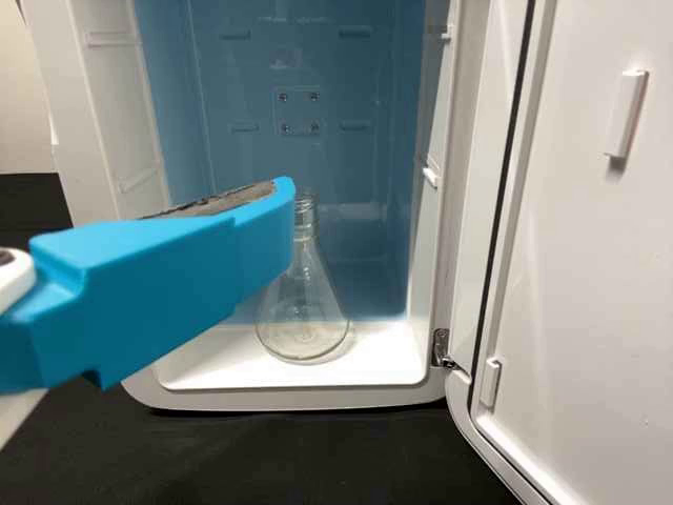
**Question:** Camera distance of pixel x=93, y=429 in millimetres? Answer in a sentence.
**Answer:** The camera depth at pixel x=93, y=429 is 369 millimeters.

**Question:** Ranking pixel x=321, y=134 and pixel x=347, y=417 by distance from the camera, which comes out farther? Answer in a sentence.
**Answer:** Depth comparison of pixel x=321, y=134 and pixel x=347, y=417: the farther is pixel x=321, y=134.

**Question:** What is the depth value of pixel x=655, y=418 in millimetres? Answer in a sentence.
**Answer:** Pixel x=655, y=418 appears at a camera distance of 210 millimeters.

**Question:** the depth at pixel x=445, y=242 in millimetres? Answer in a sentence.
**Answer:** In this image, the depth of pixel x=445, y=242 is roughly 318 millimeters.

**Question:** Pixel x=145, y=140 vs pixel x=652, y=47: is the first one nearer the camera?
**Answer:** no

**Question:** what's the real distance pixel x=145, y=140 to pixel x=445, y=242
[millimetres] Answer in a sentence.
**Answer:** Pixel x=445, y=242 lies at a distance from pixel x=145, y=140 of about 233 millimeters.

